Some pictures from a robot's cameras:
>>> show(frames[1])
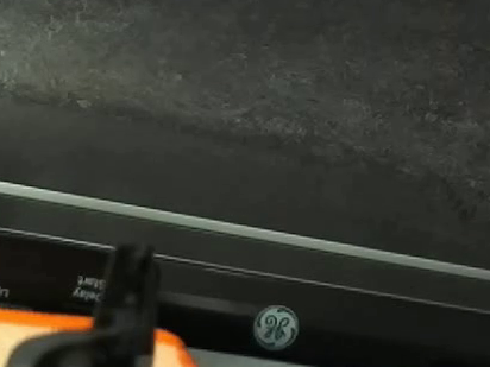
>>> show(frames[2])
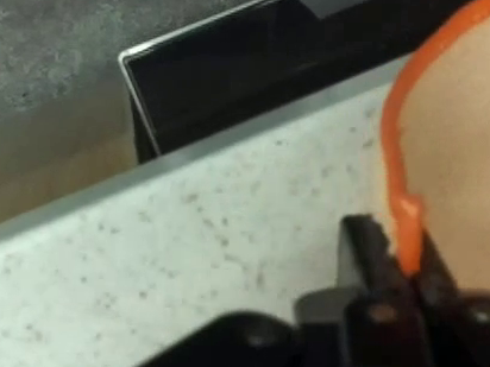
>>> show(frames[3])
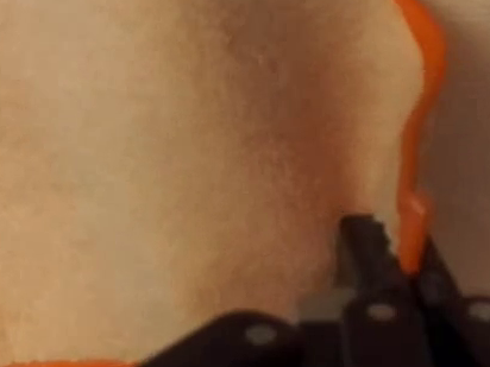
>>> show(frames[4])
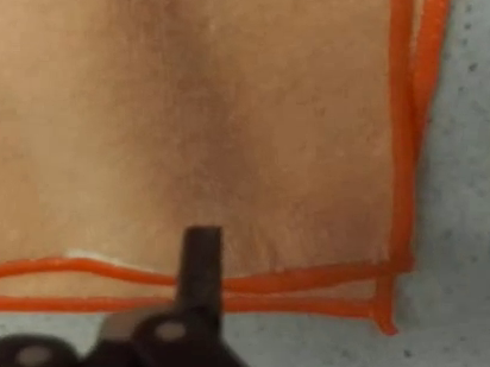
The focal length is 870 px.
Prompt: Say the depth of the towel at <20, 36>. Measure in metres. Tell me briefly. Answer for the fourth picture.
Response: The depth is 0.21 metres.

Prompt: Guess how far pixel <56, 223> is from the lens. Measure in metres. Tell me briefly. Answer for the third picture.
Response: Maybe 0.22 metres.

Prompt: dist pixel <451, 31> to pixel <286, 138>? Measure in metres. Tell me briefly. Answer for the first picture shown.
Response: 0.28 metres

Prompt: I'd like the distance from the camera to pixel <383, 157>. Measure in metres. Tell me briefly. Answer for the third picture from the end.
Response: 0.20 metres, roughly.

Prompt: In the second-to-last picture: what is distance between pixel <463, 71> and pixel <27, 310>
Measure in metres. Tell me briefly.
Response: Looks like 0.13 metres.

